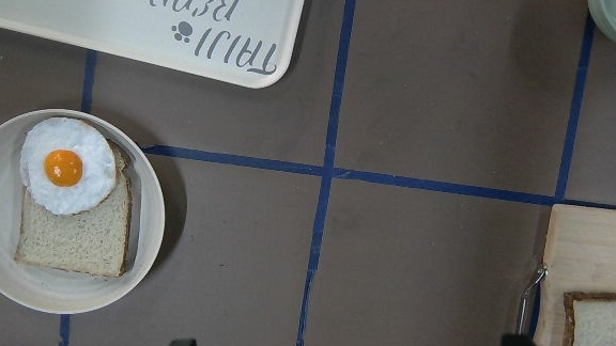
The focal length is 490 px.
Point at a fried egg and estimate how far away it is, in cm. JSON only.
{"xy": [67, 171], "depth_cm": 46.5}
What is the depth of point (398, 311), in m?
0.52
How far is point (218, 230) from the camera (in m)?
0.51
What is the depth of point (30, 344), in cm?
51.5
